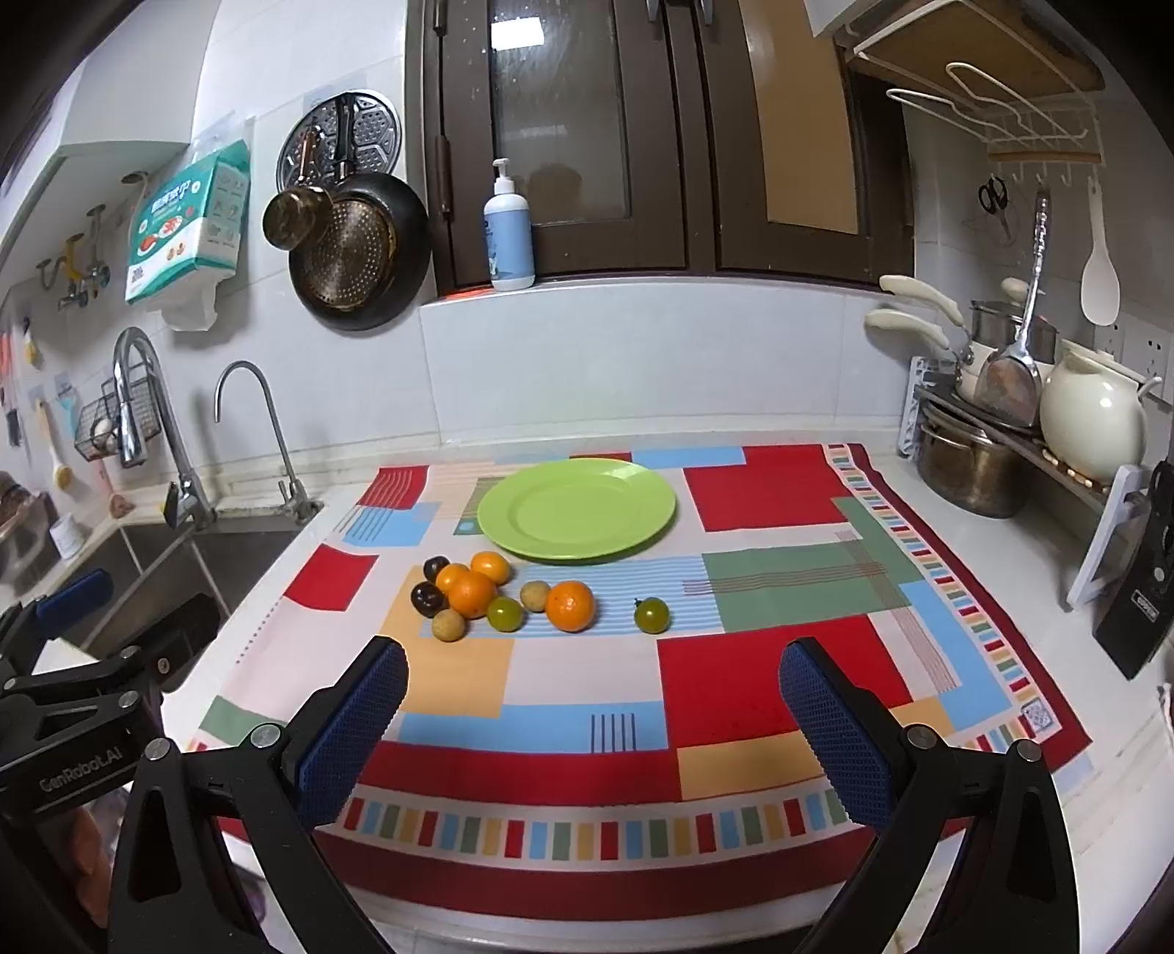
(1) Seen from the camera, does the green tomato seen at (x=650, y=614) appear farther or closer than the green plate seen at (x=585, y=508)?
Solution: closer
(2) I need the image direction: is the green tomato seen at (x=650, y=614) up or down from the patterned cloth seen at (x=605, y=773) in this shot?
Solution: up
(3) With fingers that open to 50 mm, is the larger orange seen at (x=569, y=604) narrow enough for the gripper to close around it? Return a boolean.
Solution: true
